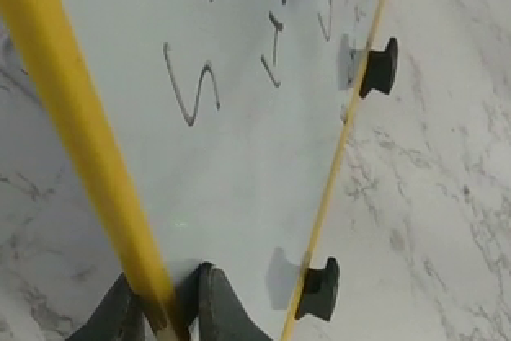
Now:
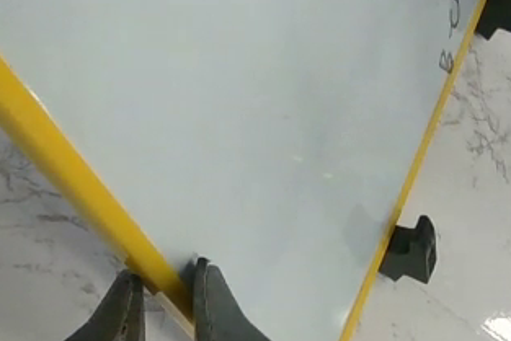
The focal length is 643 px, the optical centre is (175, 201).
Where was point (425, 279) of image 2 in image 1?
[327, 317]
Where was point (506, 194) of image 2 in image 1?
[378, 236]
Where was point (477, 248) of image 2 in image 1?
[357, 286]
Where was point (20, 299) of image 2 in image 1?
out of view
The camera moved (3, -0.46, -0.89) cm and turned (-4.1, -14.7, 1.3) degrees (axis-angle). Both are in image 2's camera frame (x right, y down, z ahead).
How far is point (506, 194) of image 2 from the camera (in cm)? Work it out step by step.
Match in image 1: (378, 236)
Lens distortion: small
Corrected for the turn = (378, 236) rotated by (4.1, 14.7, -1.3) degrees = (580, 184)
Shift in x = 580 − 506 = 74 px
Pixels from centre = 580 − 175 = 405 px
Depth = (focal length × move right − pixels from centre × move ahead) / shift = (643 × 3 − 405 × (-0.89)) / 74 = (1929 − (-360.45)) / 74 = 2289.45 / 74 = 30.9 cm
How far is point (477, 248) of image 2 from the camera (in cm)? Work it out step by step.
Match in image 1: (357, 286)
Lens distortion: small
Corrected for the turn = (357, 286) rotated by (4.1, 14.7, -1.3) degrees = (553, 240)
Shift in x = 553 − 477 = 76 px
Pixels from centre = 553 − 175 = 378 px
Depth = (focal length × move right − pixels from centre × move ahead) / shift = (643 × 3 − 378 × (-0.89)) / 76 = (1929 − (-336.42)) / 76 = 2265.42 / 76 = 29.8 cm
